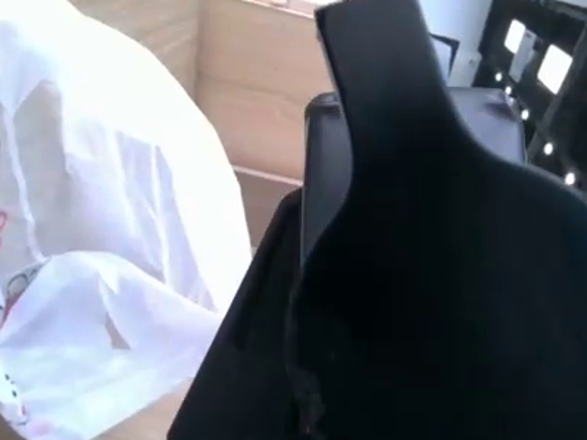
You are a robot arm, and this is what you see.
From the camera's viewpoint, the farther of the spot at pixel (59, 30) and the spot at pixel (308, 37) is the spot at pixel (308, 37).
The distance from the camera to the spot at pixel (243, 106) comes out to 75.4 centimetres.
The range from the camera to the spot at pixel (297, 68) is 71.5 centimetres.
The 3D distance between the spot at pixel (308, 37) and the spot at pixel (243, 106) comes to 14.4 centimetres.
The range from the camera to the spot at pixel (277, 103) is 74.3 centimetres.
